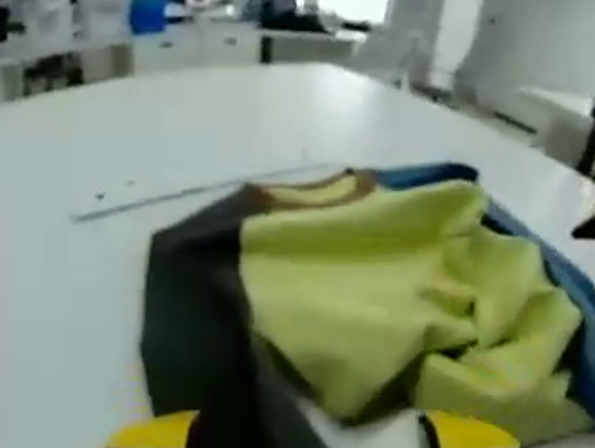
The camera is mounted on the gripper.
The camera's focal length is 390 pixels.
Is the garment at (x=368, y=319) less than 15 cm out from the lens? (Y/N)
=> N
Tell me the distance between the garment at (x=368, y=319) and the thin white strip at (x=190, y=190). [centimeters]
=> Roughly 22.3 cm in a straight line.
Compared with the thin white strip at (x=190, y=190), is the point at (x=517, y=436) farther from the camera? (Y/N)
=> N
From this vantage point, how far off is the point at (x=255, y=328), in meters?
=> It's about 0.193 m away.
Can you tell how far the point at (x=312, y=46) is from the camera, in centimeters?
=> It's roughly 278.7 cm from the lens.
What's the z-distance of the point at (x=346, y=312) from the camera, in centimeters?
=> Roughly 18.9 cm.
